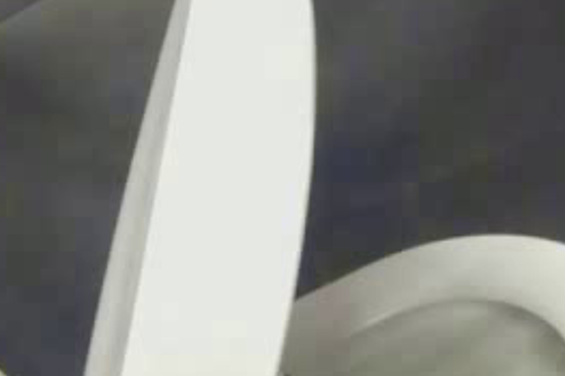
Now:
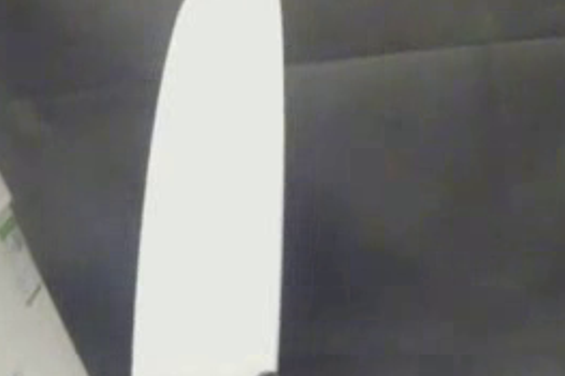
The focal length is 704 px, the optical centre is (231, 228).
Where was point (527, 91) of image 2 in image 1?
out of view
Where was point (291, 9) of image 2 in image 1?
out of view
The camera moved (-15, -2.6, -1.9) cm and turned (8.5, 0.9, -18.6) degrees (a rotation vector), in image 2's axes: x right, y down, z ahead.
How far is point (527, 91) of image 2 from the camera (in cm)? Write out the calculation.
In image 1: out of view, so can't triangulate
Depth by eye ≈ 69.1 cm
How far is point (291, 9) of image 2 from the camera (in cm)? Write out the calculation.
In image 1: out of view, so can't triangulate
Depth by eye ≈ 67.8 cm
